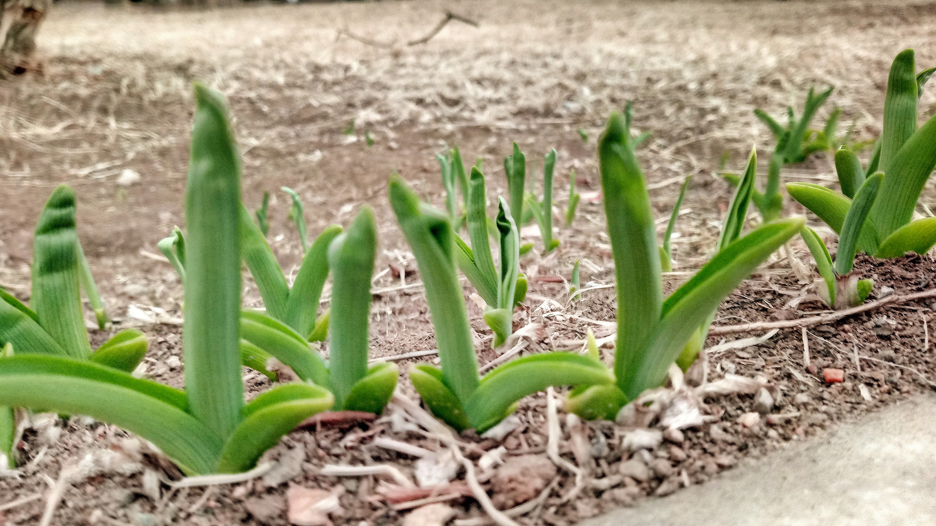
- nearer the camera, the green sprout at (642, 279) or the fallen branch at (409, 43): The green sprout.
- less depth (the broad green leaf at (213, 270) vs the surface at (823, 337)): The broad green leaf at (213, 270).
- the surface at (451, 431) or the surface at (909, 166) in front: The surface at (451, 431).
- the surface at (638, 206) camera distance: 27.0 cm.
- distance the fallen branch at (409, 43) to the broad green leaf at (213, 270): 127.0 cm.
